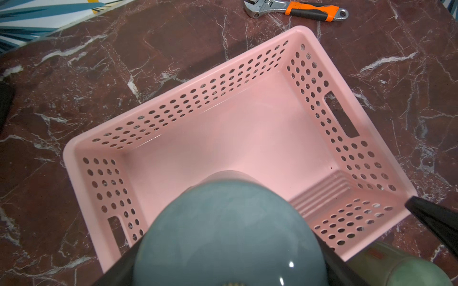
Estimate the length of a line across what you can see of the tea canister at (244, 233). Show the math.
Actual span ≈ 7.0 cm
Endpoints: (146, 233), (312, 233)
Span in the image = 312 − 146 = 166 px
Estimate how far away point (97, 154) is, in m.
0.21
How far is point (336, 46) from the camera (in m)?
0.31
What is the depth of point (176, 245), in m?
0.06
